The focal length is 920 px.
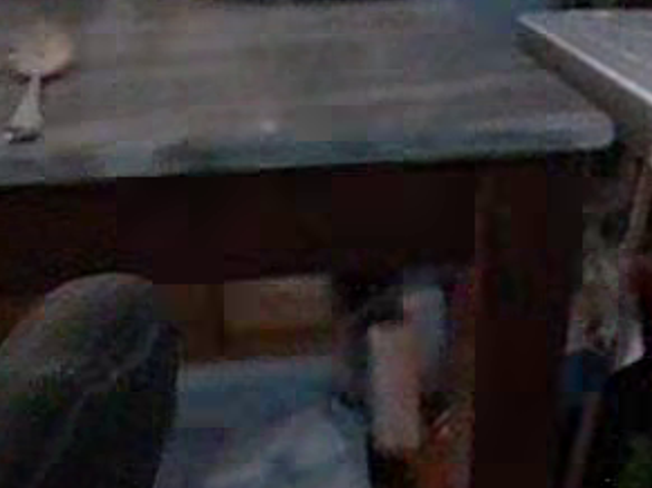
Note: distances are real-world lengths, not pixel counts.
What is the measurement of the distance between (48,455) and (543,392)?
0.533 m

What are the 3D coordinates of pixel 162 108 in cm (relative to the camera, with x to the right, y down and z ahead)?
(-9.2, -7.7, 53.2)

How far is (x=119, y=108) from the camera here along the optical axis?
0.535m

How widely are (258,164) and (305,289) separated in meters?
0.602

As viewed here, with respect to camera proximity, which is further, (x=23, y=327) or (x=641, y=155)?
(x=641, y=155)

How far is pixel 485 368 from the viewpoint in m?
0.562

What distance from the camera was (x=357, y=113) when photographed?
1.679 ft

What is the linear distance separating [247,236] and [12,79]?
20.8 centimetres

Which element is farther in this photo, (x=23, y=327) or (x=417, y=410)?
(x=417, y=410)

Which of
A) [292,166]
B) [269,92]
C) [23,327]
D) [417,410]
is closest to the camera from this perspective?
[23,327]

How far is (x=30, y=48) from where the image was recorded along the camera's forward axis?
64.1 centimetres

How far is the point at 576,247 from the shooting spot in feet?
1.716

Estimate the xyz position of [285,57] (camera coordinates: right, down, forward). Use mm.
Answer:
(-26, -130, 641)

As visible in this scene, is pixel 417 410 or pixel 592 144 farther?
pixel 417 410

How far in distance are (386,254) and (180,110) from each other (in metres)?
0.143

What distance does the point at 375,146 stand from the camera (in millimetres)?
476

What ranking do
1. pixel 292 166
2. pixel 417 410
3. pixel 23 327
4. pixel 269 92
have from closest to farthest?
1. pixel 23 327
2. pixel 292 166
3. pixel 269 92
4. pixel 417 410

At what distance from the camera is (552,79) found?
0.565 metres

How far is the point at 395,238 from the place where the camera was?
0.504 m

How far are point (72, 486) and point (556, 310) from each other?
498mm

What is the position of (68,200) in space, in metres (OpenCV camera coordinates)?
(-0.129, -0.022, 0.473)

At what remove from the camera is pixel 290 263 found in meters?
0.502

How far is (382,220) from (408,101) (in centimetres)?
7.8
